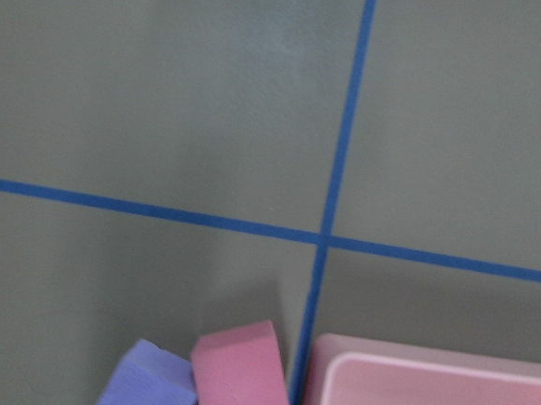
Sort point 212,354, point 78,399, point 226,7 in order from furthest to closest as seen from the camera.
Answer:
point 226,7, point 78,399, point 212,354

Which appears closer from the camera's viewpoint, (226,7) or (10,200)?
(10,200)

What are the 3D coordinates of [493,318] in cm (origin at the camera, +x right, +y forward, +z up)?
(19.2, 37.5, -10.0)

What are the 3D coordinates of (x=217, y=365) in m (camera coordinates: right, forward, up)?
(-0.037, 0.300, -0.113)

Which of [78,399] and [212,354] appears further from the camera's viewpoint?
[78,399]

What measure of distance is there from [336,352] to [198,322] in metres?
0.116

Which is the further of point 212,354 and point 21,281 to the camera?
point 21,281

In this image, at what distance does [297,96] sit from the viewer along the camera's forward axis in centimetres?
37.8

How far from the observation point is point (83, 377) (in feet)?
1.139

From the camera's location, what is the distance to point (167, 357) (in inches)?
13.38

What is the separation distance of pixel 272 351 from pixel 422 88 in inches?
10.18

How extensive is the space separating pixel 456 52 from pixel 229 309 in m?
0.304

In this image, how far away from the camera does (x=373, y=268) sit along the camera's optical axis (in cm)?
37.1

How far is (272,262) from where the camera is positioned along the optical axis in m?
0.365

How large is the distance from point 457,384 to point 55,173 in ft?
1.247

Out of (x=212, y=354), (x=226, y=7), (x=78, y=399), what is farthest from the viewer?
(x=226, y=7)

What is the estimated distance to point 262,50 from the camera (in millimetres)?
378

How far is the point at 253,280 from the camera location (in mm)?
363

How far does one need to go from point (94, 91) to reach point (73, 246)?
0.132 meters

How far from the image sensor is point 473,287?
1.234ft

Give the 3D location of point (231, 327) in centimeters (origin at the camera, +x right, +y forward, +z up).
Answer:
(-3.2, 35.9, -10.4)

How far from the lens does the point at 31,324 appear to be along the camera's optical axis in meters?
0.347

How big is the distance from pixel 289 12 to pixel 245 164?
0.141 metres
